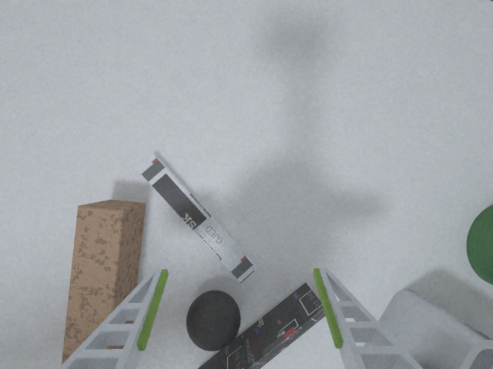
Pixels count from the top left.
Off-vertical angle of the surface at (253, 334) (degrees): 0
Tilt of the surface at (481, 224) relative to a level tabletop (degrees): 86
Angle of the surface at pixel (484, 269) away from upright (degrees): 4
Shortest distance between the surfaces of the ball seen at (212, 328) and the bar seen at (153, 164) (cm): 1.3
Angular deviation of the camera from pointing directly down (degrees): 5
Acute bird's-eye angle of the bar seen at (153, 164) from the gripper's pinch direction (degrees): 49
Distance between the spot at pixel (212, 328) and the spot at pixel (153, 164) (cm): 13.1
